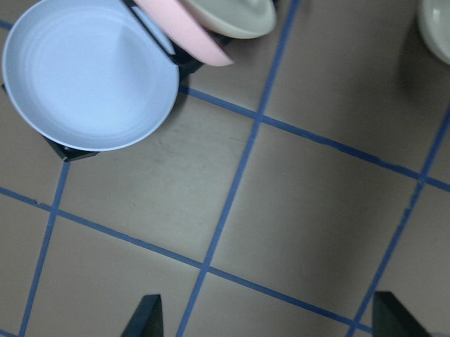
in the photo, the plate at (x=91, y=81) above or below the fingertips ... above
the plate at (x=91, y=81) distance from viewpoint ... 46.8 cm
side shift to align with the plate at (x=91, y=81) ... 21.6 cm left
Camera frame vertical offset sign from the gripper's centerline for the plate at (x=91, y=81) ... up
